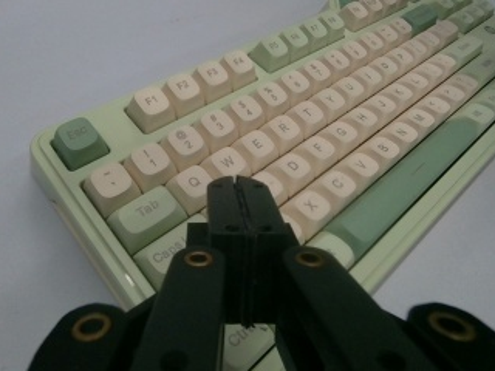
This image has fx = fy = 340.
In the real scene, the green space bar @ (406, 181) and the esc key @ (78, 142) are separated by 6 inches, point to point.
